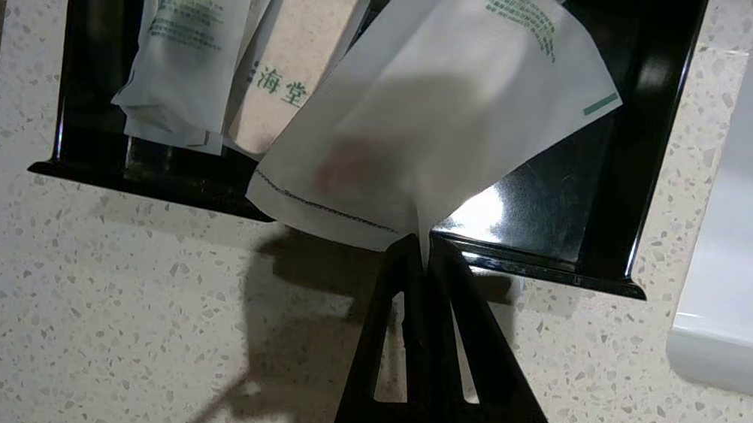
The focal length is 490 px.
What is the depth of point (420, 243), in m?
0.124
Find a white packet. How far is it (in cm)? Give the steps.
Position in the image: (172, 96)
Opposite edges: (137, 53), (232, 74)
Apparent size = √((232 − 137)² + (74 − 53)²) = 97 px
Actual size ≈ 3.1 cm
Depth = focal length × actual size ÷ apparent size = 490 × 3.1 ÷ 97 = 15.7 cm
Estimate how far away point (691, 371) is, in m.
0.213
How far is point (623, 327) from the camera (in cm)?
21.2
